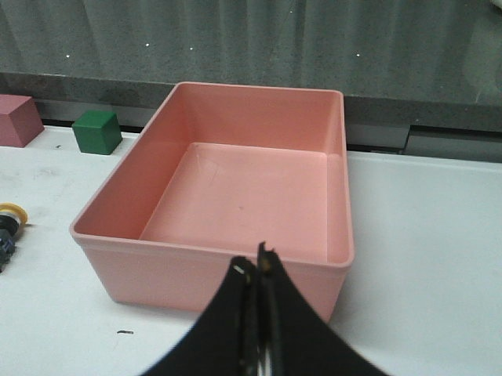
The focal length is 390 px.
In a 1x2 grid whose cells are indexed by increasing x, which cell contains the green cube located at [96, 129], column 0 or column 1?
Column 0
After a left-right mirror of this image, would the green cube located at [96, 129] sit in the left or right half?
Right
